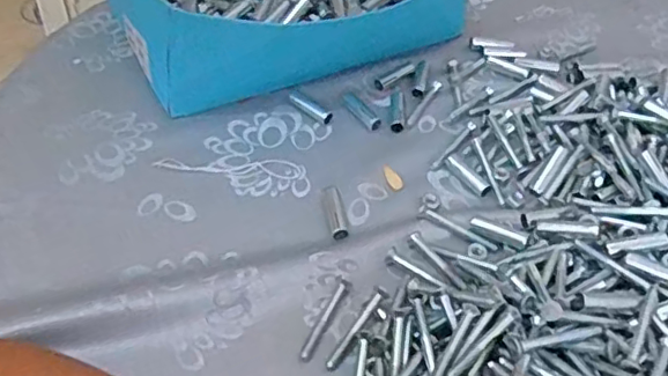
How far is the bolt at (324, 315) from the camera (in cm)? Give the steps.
Endpoints: (346, 280), (302, 362)
Actual span ≈ 5.5 cm
Span in pixels = √((346 - 302)² + (362 - 280)²) = 93 px
Focal length ≈ 670 px
Depth = focal length · actual span / span in pixels = 670 · 5.5 / 93 = 39.6 cm
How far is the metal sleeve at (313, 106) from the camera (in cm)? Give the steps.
Endpoints: (289, 93), (330, 122)
Actual span ≈ 4.0 cm
Span in pixels = √((330 - 289)² + (122 - 93)²) = 50 px
Depth = focal length · actual span / span in pixels = 670 · 4.0 / 50 = 53.6 cm
